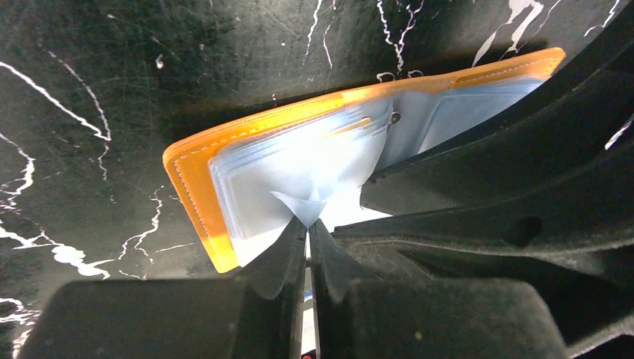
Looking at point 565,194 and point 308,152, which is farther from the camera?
point 308,152

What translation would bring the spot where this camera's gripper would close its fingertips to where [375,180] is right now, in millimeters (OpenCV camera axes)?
(31, -19, -8)

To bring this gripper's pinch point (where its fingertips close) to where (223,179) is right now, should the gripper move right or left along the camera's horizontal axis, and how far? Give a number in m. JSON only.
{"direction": "left", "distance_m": 0.027}

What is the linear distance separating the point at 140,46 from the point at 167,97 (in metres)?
0.015

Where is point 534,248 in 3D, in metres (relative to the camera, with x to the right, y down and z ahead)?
(0.050, 0.015, 0.071)

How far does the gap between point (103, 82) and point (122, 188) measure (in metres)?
0.040

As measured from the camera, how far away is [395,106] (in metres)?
0.118

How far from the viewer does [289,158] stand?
11.6 centimetres

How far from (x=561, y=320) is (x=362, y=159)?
81mm

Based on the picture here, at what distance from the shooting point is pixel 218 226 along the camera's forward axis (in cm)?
13.1

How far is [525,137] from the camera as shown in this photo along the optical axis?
0.098 metres

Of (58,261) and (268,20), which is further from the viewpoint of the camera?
(58,261)

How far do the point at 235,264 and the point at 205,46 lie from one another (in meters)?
0.111

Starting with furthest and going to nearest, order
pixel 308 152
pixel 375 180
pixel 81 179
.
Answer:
pixel 375 180 → pixel 308 152 → pixel 81 179

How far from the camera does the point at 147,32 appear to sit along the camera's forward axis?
6.8 cm

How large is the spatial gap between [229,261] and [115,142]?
8.5 cm

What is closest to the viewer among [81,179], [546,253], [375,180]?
[546,253]

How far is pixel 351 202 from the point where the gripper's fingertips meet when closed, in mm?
23

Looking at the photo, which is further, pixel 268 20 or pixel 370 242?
pixel 370 242

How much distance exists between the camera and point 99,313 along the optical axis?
0.031 m

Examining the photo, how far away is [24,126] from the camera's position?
2.89 inches

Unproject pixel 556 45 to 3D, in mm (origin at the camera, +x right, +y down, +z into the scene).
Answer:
(103, -58, 134)

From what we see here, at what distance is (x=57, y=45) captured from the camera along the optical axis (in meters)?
0.063

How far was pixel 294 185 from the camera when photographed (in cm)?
12.7

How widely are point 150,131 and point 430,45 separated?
9.0 centimetres

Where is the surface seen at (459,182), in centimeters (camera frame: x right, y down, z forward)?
(5.4, 0.0, 11.8)
